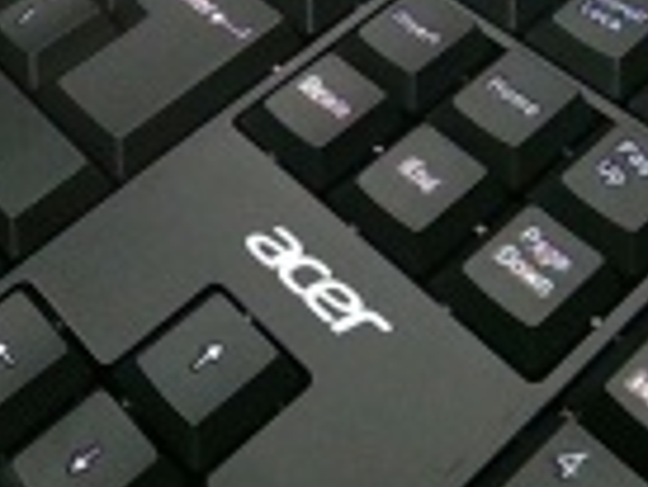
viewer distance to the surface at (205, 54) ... 154 millimetres
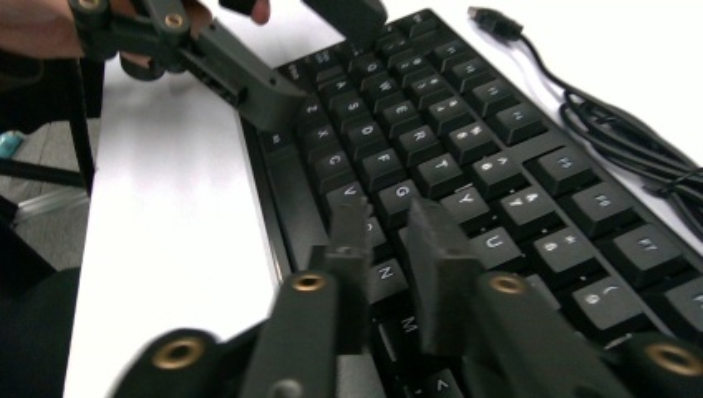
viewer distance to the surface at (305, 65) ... 207 millimetres
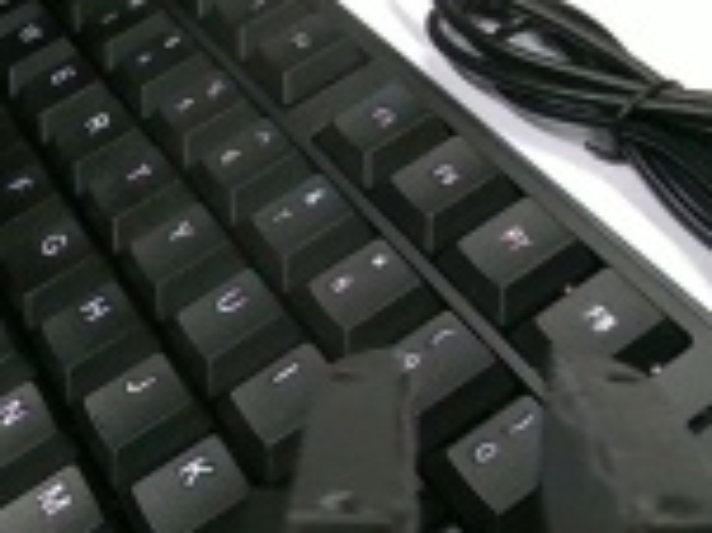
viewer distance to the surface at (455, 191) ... 165 millimetres
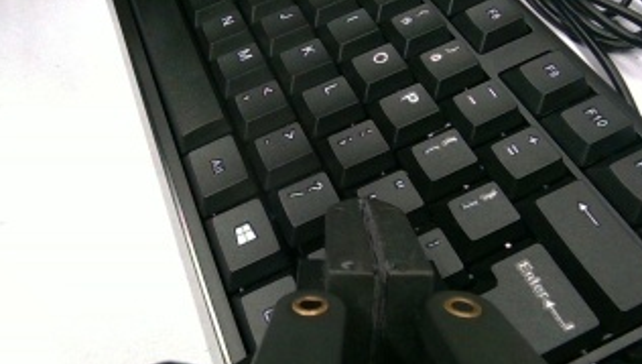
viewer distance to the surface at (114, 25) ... 190 millimetres
